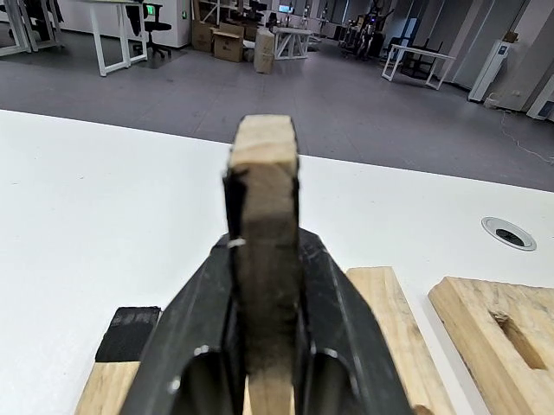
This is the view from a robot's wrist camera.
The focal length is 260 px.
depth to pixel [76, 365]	0.137 m.
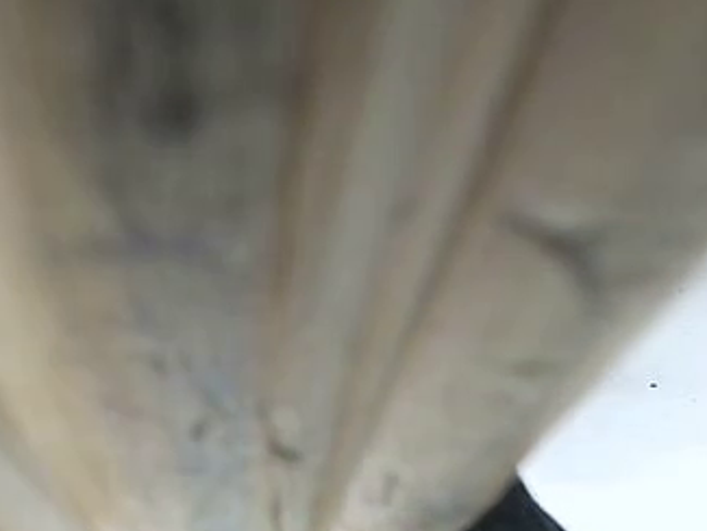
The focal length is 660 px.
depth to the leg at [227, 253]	0.044 m.
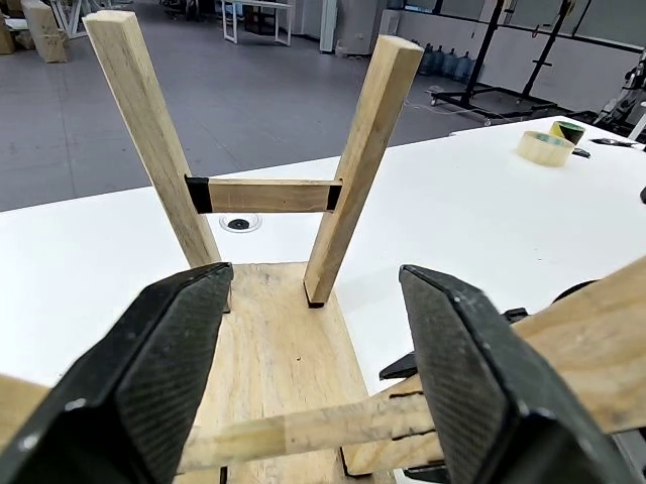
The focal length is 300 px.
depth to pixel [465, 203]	0.544 m.
